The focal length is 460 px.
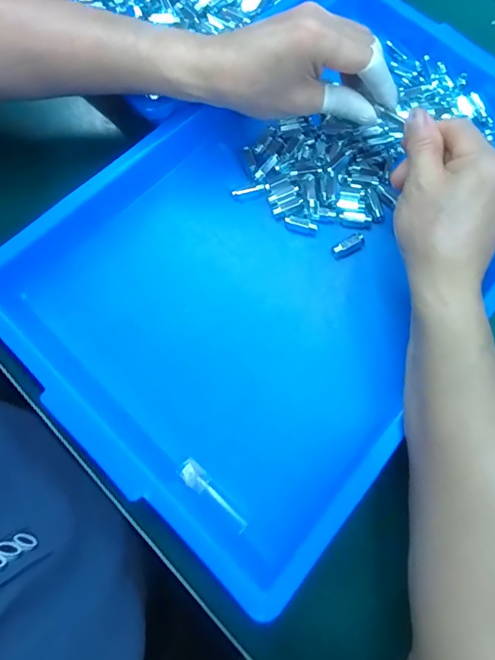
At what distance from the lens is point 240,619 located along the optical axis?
357 mm

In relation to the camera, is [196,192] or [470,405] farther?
[196,192]

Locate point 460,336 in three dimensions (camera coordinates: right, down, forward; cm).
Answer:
(12.3, 0.0, 24.9)

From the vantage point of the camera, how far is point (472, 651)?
0.841 feet

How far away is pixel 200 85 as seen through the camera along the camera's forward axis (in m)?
0.292

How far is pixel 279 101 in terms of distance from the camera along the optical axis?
292mm

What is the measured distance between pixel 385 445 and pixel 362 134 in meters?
0.247

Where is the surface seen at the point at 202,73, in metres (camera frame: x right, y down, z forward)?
(-0.028, -0.174, 0.285)

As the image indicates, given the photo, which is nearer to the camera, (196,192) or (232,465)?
(232,465)

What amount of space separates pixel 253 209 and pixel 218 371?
0.131 meters

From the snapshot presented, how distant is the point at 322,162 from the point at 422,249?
142 millimetres

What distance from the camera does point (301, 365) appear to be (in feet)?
1.165

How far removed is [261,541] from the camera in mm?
321

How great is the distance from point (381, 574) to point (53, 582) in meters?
0.196

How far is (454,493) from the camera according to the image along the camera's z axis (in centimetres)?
26.2

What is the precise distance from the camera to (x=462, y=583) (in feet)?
0.867

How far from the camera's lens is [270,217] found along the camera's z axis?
0.373 metres

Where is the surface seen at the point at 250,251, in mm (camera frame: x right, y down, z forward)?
(9, -72, 377)

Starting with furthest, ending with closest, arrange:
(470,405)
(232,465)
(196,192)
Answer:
(196,192) > (232,465) > (470,405)

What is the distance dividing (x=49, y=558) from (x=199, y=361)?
0.136 meters

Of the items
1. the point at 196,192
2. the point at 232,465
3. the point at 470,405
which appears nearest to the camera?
the point at 470,405

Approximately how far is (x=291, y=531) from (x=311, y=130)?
0.980 feet
